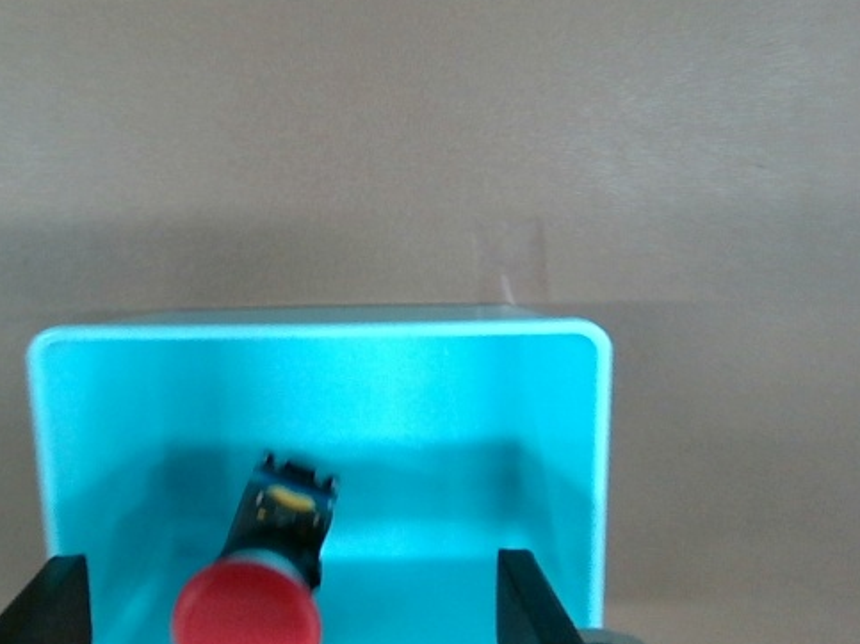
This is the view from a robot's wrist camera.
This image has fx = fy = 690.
fingertip-to-red button near column 251, row 614 lateral offset - 1.3 centimeters to the left.
Up/down to aim the jaws at the red button near column 251, row 614 (camera frame) - Down.
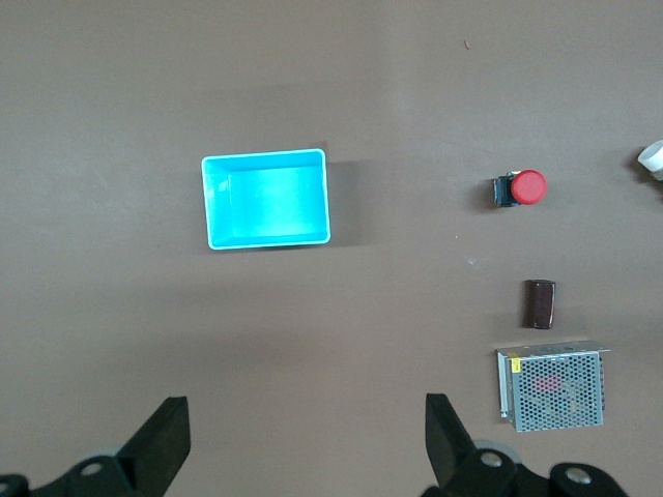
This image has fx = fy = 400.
fingertip-to-cyan-blue bin near column 268, row 198 lateral offset - 7.9 centimeters to the left.
Up/down to aim the jaws at the cyan-blue bin near column 268, row 198 (camera frame) - Up.
